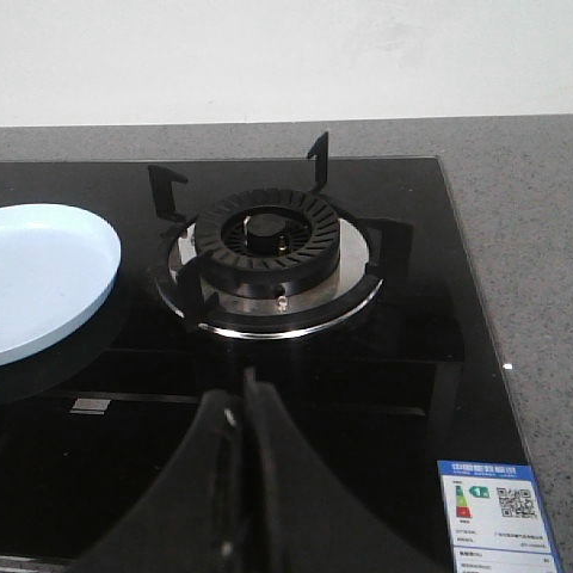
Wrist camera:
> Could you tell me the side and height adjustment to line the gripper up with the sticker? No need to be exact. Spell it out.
Right: twelve centimetres, down: thirteen centimetres
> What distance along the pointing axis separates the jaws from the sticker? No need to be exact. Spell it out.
Twelve centimetres
